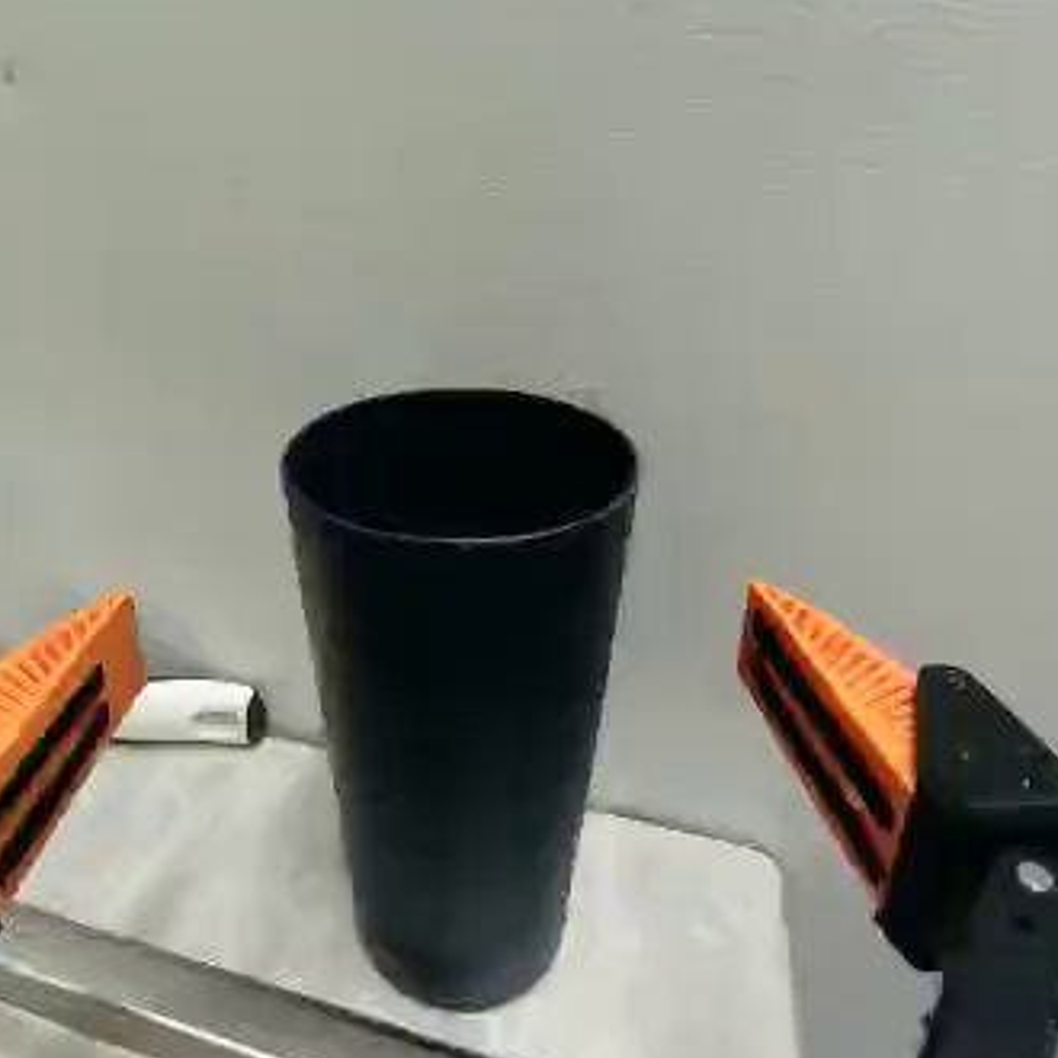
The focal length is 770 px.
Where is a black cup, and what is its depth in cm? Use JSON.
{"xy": [456, 514], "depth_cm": 22.9}
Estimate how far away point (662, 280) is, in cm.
21.4
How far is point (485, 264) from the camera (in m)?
0.227
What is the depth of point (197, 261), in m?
0.254
